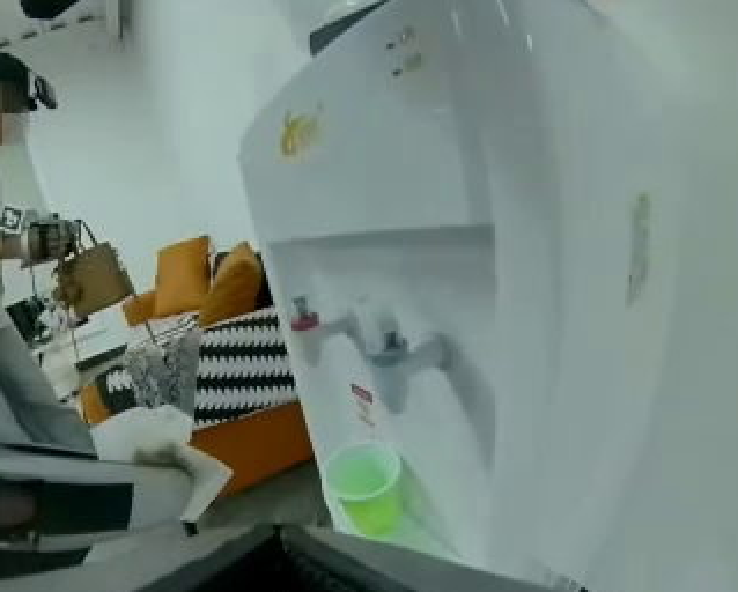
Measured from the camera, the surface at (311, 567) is 7.4 cm away.
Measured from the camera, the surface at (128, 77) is 219.0 cm away.
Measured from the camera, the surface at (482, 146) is 13.8 cm away.
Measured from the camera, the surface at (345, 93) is 18.1 cm away.
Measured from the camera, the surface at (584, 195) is 14.1 cm away.
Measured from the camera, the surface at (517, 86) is 12.1 cm away.
